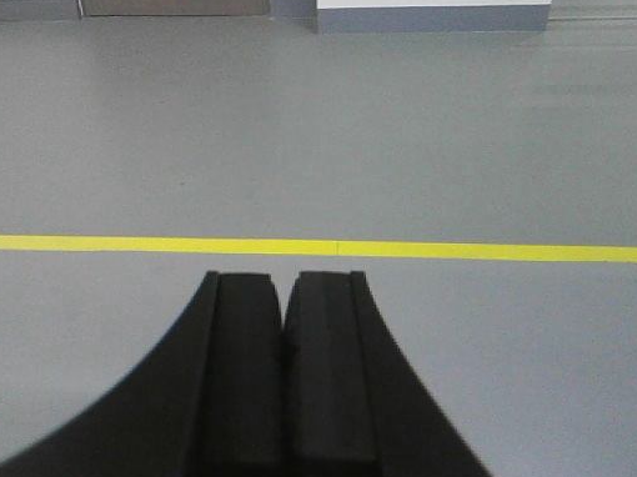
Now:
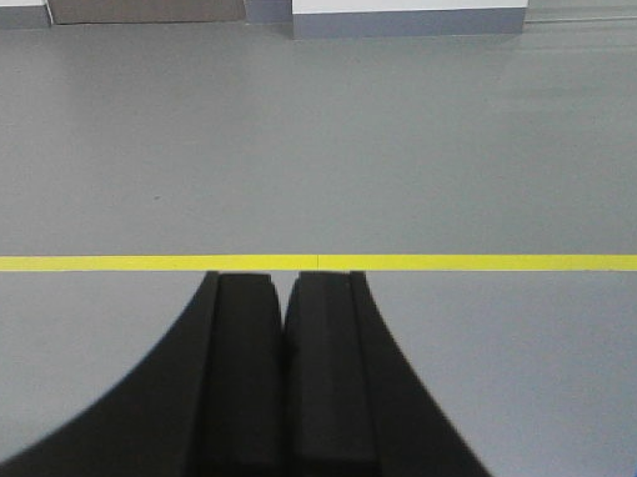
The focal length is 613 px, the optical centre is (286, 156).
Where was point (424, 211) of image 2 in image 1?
[442, 202]
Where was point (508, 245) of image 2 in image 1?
[526, 236]
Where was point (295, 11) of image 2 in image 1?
[319, 6]
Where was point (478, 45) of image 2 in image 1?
[502, 42]
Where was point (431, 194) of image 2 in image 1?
[450, 185]
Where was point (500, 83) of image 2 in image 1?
[522, 79]
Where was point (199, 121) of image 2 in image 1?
[223, 111]
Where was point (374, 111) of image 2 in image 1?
[395, 105]
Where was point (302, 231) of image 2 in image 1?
[323, 218]
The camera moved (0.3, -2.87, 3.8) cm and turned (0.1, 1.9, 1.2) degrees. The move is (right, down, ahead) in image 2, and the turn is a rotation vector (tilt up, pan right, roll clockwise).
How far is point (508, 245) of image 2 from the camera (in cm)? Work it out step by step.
Match in image 1: (526, 236)
Lens distortion: small
Without the rotation = (526, 236) rotated by (-0.1, -1.9, -1.2) degrees = (505, 231)
Parallax in y = 231 − 245 = -14 px
Pixels from centre = 231 − 156 = 75 px
Depth = (focal length × move down − pixels from centre × move ahead) ÷ parallax = (613 × (-2.87) − 75 × 3.8) ÷ (-14) = (-1759.31 − 285) ÷ (-14) = -2044.31 ÷ (-14) = 146.0 cm
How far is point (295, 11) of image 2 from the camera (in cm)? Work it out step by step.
Match in image 1: (319, 6)
Lens distortion: small
Without the rotation = (319, 6) rotated by (-0.1, -1.9, -1.2) degrees = (296, 7)
Parallax in y = 7 − 11 = -4 px, too small to triangulate
Depth by eye ≈ 259.9 cm
